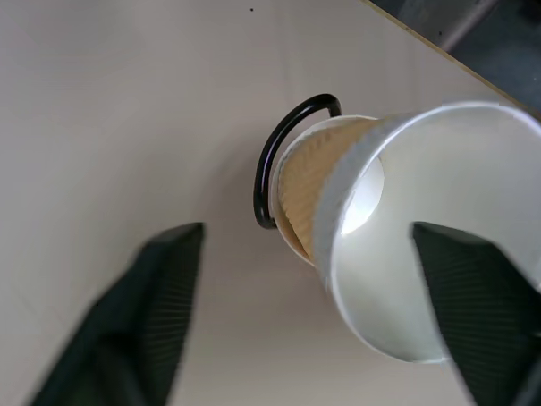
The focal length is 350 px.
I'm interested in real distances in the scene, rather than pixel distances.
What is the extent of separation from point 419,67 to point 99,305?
11.10 inches

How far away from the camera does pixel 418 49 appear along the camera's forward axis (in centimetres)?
27.1

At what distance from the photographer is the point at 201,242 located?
4.05 inches

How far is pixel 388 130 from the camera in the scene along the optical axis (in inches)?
4.22

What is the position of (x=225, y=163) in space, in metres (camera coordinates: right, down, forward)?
(-0.037, -0.033, 0.292)

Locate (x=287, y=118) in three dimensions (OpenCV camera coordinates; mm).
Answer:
(8, -42, 177)

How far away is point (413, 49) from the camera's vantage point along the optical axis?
272 millimetres

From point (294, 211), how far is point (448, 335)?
0.089 m

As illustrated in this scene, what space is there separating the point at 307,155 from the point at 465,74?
17.8 cm

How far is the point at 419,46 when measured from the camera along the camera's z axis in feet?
0.888

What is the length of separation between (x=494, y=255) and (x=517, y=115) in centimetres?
6.3

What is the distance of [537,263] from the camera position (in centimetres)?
11.7

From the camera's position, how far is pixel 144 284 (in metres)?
0.065

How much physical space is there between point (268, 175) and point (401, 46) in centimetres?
17.5

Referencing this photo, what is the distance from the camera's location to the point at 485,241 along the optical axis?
0.076 m

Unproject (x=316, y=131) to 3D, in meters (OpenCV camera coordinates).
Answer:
(0.023, -0.036, 0.181)

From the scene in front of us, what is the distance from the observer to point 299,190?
0.523ft
